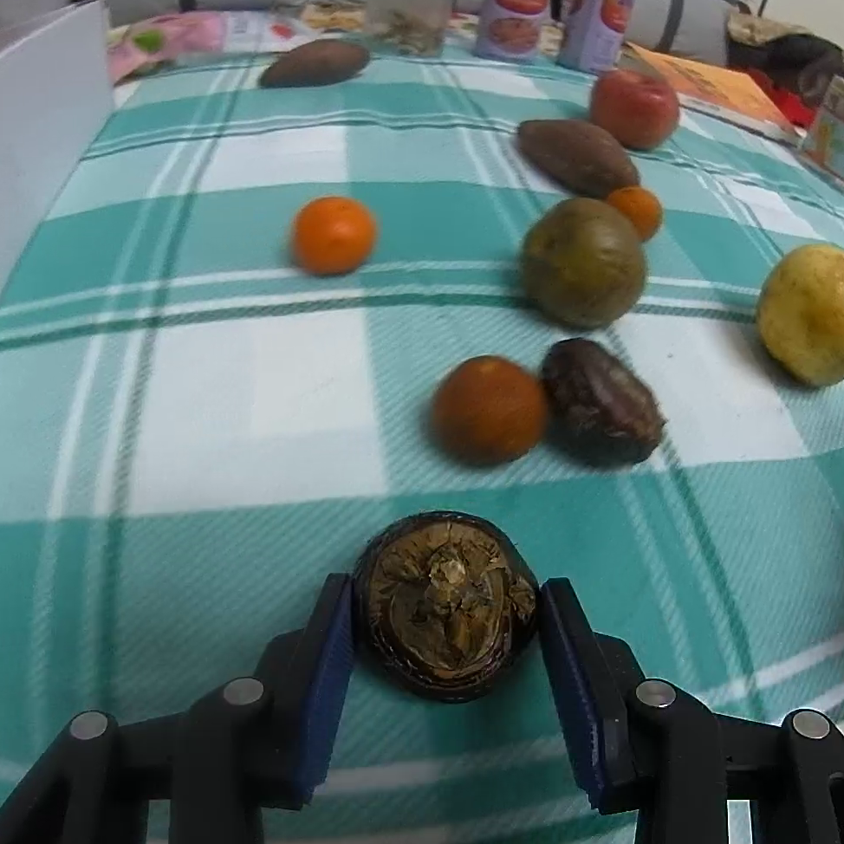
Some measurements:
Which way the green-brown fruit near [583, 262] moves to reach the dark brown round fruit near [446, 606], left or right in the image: left.
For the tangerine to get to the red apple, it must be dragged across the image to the right.
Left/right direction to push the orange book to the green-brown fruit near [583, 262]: left.
